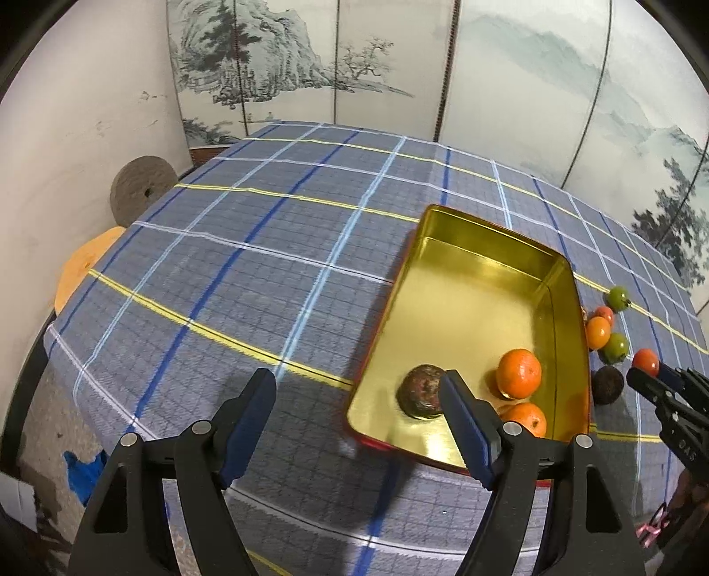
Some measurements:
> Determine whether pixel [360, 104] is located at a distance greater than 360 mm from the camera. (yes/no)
yes
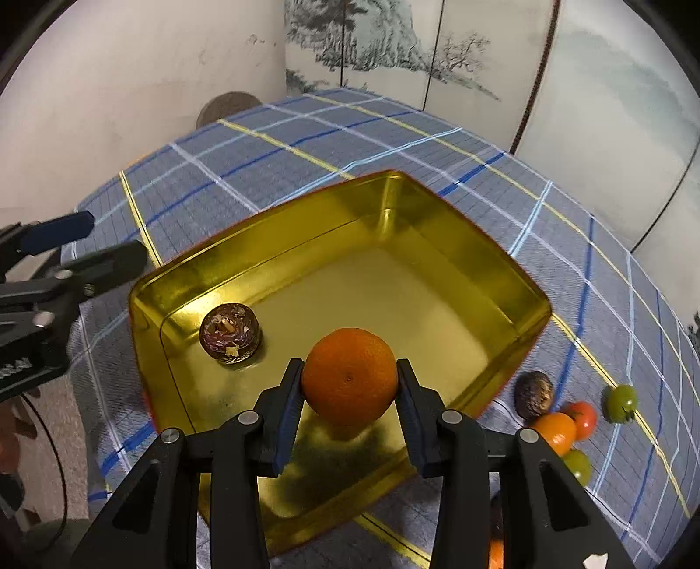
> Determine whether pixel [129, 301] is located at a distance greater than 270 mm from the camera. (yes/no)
no
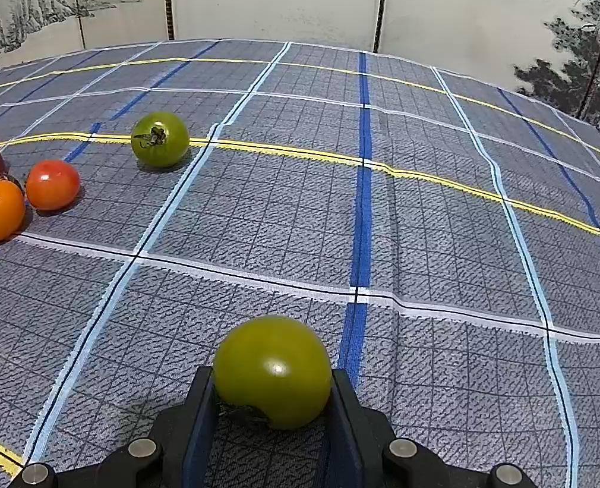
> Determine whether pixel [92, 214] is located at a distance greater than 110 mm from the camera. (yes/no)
yes
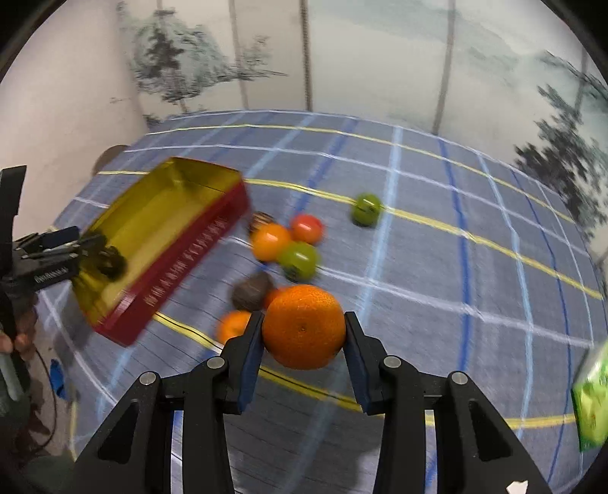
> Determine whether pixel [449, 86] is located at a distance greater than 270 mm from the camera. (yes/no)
yes
